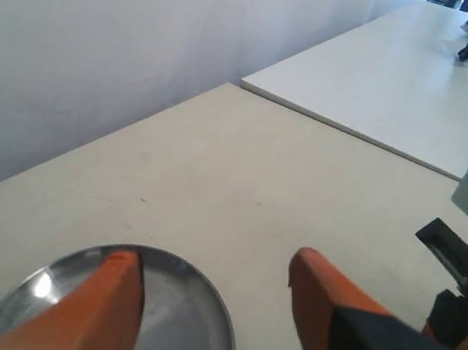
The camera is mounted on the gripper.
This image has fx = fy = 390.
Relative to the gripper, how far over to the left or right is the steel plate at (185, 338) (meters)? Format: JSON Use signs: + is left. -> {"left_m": 0.036}
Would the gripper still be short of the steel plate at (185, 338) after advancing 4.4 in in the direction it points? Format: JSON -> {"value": true}
